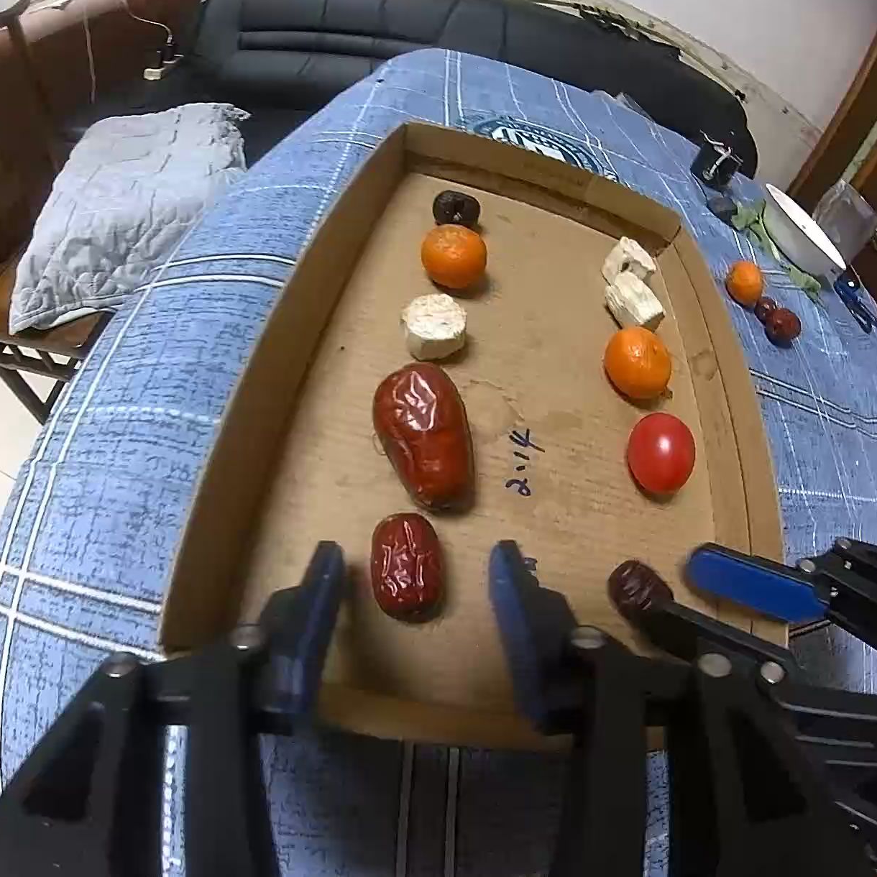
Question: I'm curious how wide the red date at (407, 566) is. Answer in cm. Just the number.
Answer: 2.1

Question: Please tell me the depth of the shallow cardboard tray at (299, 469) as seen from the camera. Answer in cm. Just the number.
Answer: 14.4

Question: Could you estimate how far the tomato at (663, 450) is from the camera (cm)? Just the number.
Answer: 14.6

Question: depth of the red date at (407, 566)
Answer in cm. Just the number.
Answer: 11.8

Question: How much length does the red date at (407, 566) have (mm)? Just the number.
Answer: 31

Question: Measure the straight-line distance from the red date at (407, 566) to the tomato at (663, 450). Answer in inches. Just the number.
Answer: 4.1

